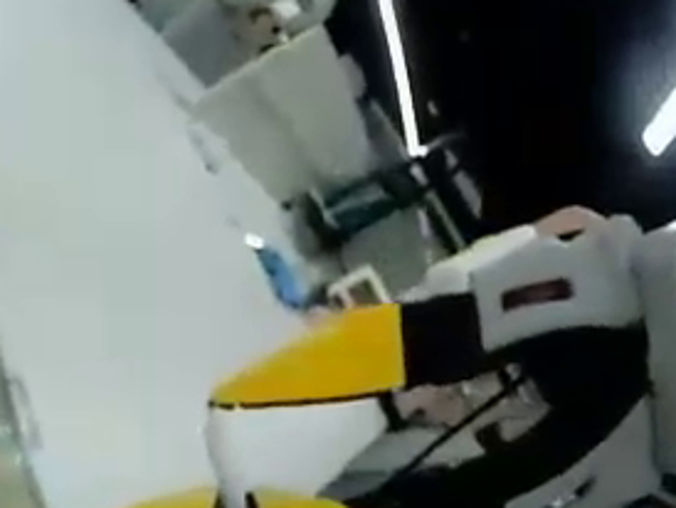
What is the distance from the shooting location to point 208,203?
0.918m

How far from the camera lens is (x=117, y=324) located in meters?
0.411

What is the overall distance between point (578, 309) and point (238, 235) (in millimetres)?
913

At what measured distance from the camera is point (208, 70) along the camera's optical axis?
1.590 metres

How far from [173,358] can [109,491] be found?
0.200 m

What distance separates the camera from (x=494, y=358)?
13.4 cm

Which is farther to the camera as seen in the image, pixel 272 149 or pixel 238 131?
pixel 272 149

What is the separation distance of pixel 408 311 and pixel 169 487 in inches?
12.75

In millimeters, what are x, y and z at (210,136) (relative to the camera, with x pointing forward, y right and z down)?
(1213, -299, -284)

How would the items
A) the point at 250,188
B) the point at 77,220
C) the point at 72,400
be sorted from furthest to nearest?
the point at 250,188, the point at 77,220, the point at 72,400

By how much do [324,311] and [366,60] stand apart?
14.217 feet

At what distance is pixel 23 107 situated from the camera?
420 millimetres

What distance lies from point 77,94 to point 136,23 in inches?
27.82

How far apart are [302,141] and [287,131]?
0.098 metres

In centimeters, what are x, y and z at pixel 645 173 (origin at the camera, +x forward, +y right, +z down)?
(342.4, 234.4, -59.2)

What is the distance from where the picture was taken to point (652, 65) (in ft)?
9.277

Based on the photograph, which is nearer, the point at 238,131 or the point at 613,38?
the point at 238,131

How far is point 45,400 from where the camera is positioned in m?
0.280

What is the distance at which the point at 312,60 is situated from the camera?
121.5 centimetres

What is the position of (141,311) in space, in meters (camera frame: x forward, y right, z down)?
(0.469, -0.184, 0.055)

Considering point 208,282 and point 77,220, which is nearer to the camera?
point 77,220

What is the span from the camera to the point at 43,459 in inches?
9.88

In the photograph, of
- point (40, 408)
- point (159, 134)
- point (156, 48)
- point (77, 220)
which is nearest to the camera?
point (40, 408)
